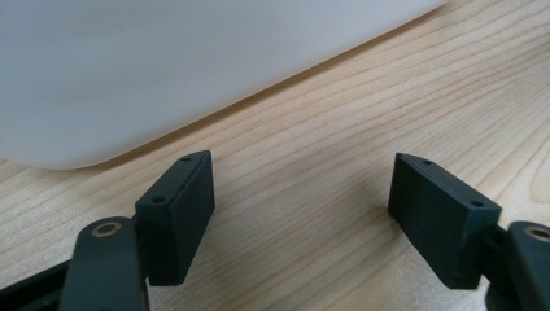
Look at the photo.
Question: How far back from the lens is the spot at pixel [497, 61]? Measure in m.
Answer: 0.15 m.

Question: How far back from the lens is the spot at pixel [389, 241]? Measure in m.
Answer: 0.10 m.

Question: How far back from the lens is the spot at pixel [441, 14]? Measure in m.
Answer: 0.17 m.

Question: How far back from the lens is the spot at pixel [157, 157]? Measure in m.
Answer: 0.12 m.

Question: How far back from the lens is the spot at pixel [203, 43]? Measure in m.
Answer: 0.09 m.

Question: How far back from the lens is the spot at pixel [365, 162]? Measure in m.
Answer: 0.12 m.

